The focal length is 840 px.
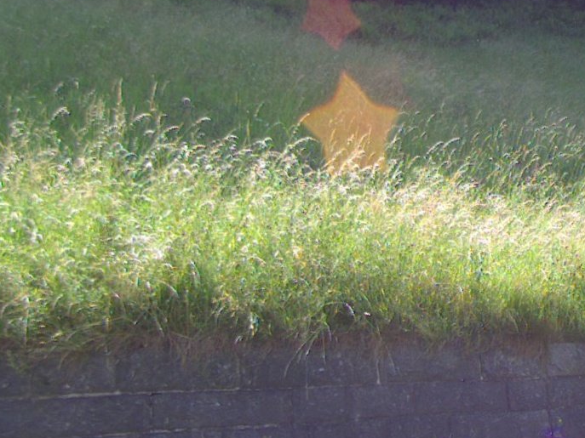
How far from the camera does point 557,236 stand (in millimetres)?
8606

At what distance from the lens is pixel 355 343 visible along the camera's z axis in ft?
22.3

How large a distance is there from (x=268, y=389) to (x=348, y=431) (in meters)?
0.71

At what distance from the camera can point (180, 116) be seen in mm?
13183

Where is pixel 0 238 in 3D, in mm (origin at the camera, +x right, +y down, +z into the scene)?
(-2127, 171, 7028)

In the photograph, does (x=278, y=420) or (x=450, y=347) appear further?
(x=450, y=347)

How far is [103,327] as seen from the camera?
6266mm

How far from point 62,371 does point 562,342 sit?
13.6 feet

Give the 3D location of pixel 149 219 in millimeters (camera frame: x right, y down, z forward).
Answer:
(-1050, 19, 6891)

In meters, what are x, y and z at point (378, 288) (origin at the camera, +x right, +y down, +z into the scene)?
(0.73, 0.56, 7.19)

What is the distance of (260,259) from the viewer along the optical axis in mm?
6967

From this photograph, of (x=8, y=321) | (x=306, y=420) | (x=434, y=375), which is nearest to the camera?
(x=8, y=321)

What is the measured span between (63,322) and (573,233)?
195 inches

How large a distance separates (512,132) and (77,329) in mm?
11783

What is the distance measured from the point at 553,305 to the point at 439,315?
48.6 inches

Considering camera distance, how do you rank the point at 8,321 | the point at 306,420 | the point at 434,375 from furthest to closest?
1. the point at 434,375
2. the point at 306,420
3. the point at 8,321

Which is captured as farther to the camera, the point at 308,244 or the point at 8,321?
the point at 308,244

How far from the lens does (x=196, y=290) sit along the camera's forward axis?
6658mm

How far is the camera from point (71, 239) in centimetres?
699

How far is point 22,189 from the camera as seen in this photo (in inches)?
297

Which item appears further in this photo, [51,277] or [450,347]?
[450,347]

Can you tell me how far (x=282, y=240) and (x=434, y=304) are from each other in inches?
55.3

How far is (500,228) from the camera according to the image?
336 inches
